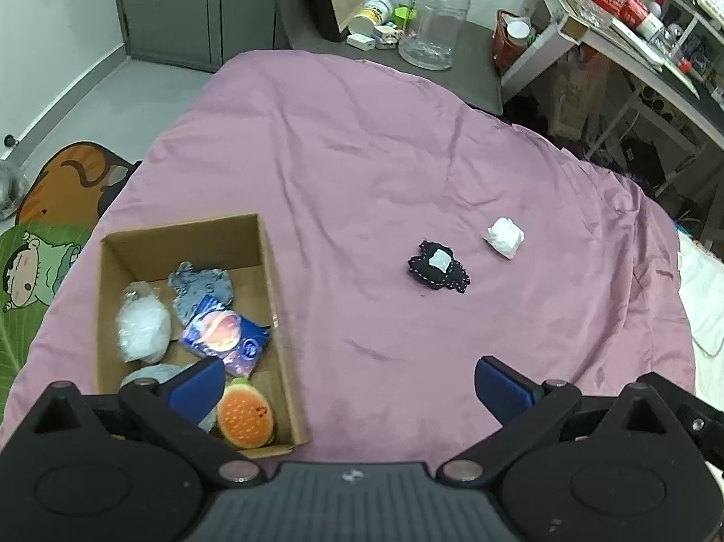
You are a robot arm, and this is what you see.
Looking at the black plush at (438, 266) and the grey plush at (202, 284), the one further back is the black plush.
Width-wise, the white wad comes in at 4 cm.
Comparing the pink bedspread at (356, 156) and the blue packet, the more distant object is the pink bedspread.
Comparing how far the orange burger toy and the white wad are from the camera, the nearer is the orange burger toy.
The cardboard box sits 32 cm from the camera.
